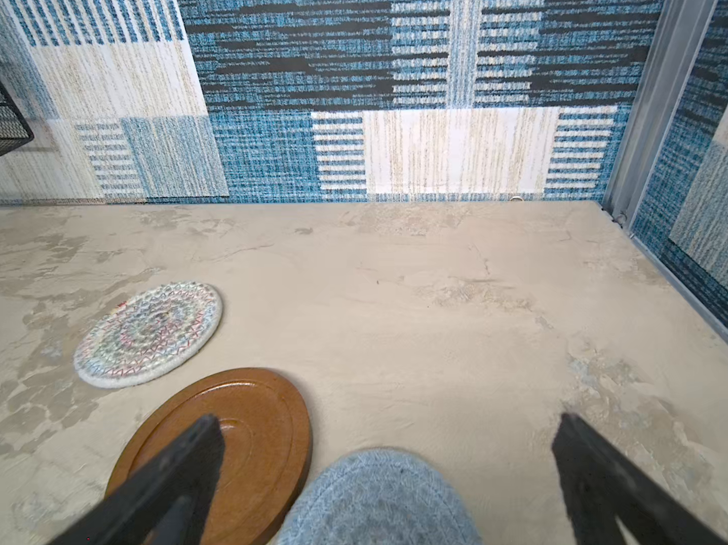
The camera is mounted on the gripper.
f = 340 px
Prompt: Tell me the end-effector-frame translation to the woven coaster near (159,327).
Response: 7.4 in left, 4.0 in down, 6.6 in forward

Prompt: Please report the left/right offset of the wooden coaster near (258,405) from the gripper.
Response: 3.3 in left

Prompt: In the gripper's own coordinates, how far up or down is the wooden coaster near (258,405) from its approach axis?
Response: 4.0 in down

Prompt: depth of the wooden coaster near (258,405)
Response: Around 8.8 in

